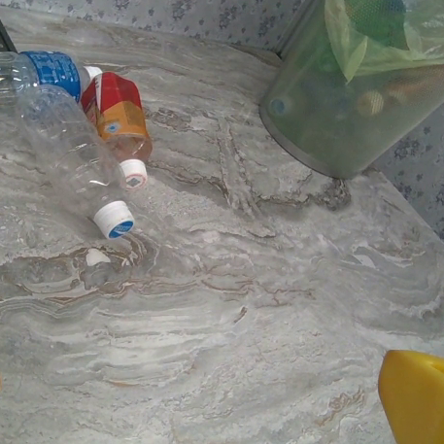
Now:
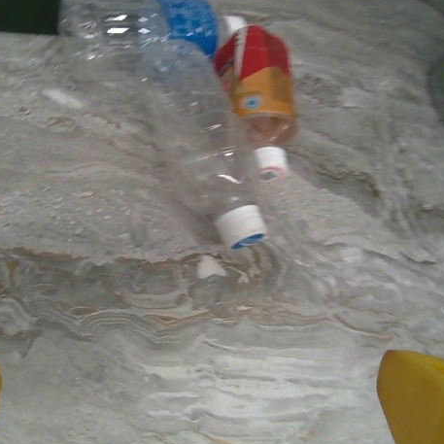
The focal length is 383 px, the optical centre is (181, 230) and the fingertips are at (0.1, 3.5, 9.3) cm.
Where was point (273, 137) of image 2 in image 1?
[133, 152]
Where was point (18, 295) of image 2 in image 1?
out of view
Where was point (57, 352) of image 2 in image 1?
out of view
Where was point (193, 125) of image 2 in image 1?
[66, 146]
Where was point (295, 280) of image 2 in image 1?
[168, 259]
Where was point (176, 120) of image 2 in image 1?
[51, 144]
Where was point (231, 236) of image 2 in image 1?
[105, 227]
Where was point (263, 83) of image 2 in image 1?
[120, 113]
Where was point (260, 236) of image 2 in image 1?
[131, 224]
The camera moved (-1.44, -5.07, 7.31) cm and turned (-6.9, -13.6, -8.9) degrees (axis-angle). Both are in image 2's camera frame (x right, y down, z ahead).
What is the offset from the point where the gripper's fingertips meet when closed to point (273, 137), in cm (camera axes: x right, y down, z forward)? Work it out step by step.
Same point in image 1: (133, 152)
Lens distortion: small
Without the rotation = (133, 152) rotated by (6.9, 13.6, 8.9) degrees = (241, 103)
Disparity in y = 103 - 137 = -34 px
Pixels from centre = 103 - 230 = -127 px
Depth = (focal length * move down - pixels from centre * move ahead) / disparity = (383 * (-5.07) - (-127) * 7.31) / (-34) = (-1941.81 - (-928.37)) / (-34) = -1013.44 / (-34) = 29.8 cm
Right of the camera = (x - centre x) * depth / focal length = (273 - 181) * 29.8 / 383 = 7.2 cm
Down from the camera = (y - centre y) * depth / focal length = (137 - 230) * 29.8 / 383 = -7.2 cm
From the fingertips = (right, down, depth) - fingertips = (7.2, -7.2, 29.8) - (0.1, 3.5, 9.3) = (7.1, -10.7, 20.5) cm
If I closed now, would that point be between the fingertips? no
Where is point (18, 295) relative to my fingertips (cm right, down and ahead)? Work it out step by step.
Same point in image 1: out of view, so can't triangulate
Estimated depth ≈ 23.2 cm
Right of the camera = (x - centre x) * depth / focal length = (18 - 181) * 23.2 / 383 = -9.9 cm
Down from the camera = (y - centre y) * depth / focal length = (295 - 230) * 23.2 / 383 = 3.9 cm
From the fingertips = (right, down, depth) - fingertips = (-9.9, 3.9, 23.2) - (0.1, 3.5, 9.3) = (-10.0, 0.4, 13.9) cm
If I closed now, would that point be between the fingertips? no
